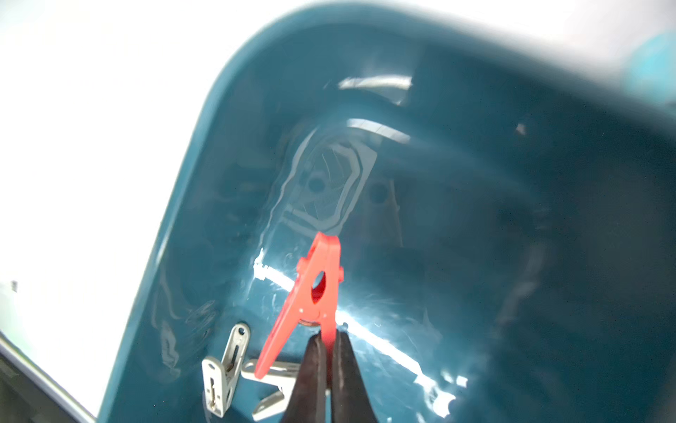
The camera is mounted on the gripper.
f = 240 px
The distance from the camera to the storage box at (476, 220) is 11.8 cm.
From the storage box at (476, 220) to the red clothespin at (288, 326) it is 10.0 cm.
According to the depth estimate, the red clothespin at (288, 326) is 8.9 cm from the camera.
